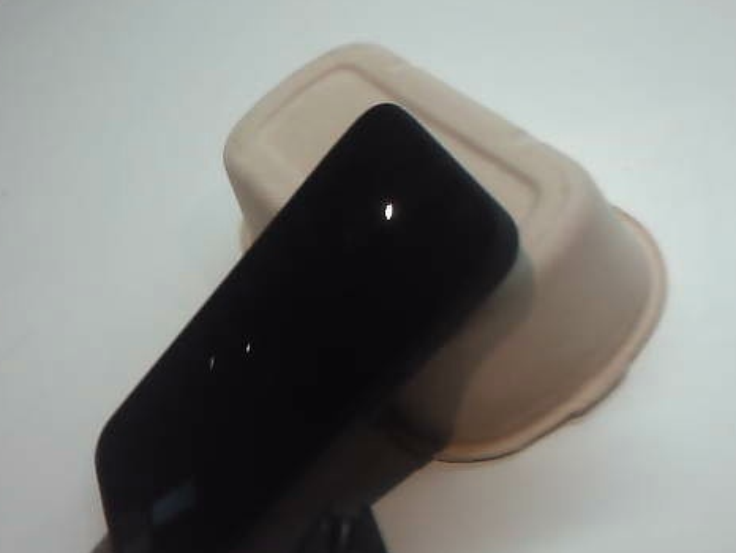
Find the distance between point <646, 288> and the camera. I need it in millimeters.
234mm
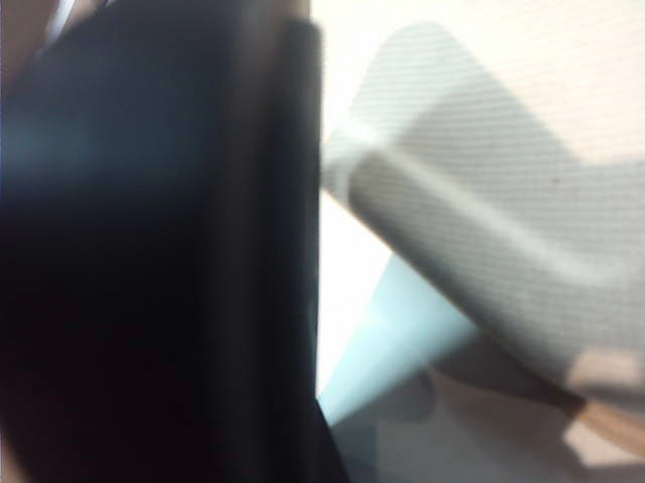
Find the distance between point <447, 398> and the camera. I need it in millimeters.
131mm
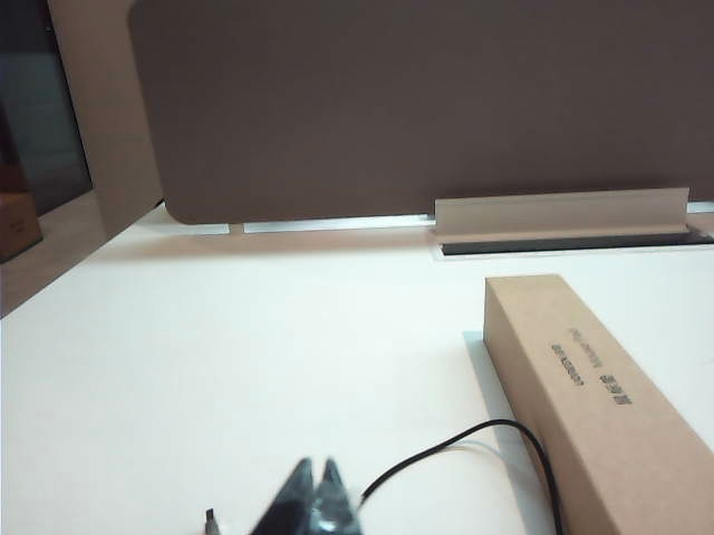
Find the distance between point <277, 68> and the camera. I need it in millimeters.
694mm
